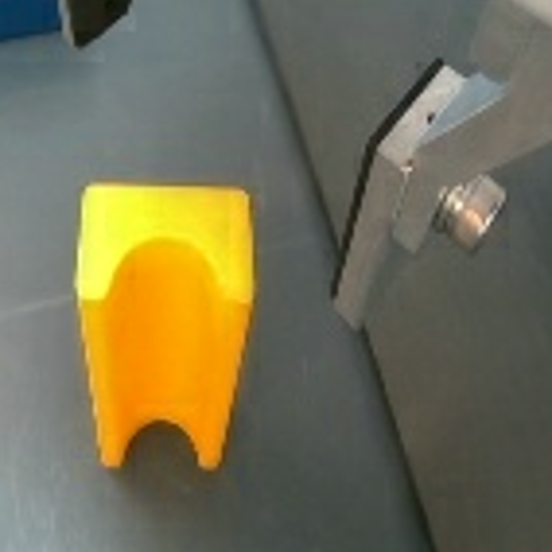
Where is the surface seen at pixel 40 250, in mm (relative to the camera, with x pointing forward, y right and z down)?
(273, -110, -9)

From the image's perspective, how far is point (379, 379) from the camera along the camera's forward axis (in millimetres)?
276

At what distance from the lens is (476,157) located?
0.338ft

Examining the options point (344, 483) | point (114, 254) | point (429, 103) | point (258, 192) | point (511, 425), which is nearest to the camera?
point (429, 103)

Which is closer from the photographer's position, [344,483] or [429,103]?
[429,103]

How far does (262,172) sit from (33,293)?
0.12 m

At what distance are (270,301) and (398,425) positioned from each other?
0.07m

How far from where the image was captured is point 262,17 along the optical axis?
0.35 m

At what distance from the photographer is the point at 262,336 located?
0.28 metres

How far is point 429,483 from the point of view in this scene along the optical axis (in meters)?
0.25

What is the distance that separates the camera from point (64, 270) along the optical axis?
271 mm

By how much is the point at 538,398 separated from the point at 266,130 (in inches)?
6.46

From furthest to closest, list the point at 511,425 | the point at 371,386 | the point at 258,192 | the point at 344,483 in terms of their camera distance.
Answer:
the point at 258,192 > the point at 371,386 > the point at 344,483 > the point at 511,425

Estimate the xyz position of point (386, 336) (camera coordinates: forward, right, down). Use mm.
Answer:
(269, 46, 19)

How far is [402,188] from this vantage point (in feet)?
0.37

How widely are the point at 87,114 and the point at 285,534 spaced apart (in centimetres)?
18.8

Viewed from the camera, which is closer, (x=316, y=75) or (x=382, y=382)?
(x=382, y=382)

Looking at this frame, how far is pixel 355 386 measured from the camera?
0.896ft

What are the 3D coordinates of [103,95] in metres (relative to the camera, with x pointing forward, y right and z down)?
(0.319, -0.094, -0.074)

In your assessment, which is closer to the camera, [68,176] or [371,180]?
[371,180]

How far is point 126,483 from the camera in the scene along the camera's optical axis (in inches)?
9.33

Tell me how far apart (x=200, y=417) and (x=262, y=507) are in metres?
0.04
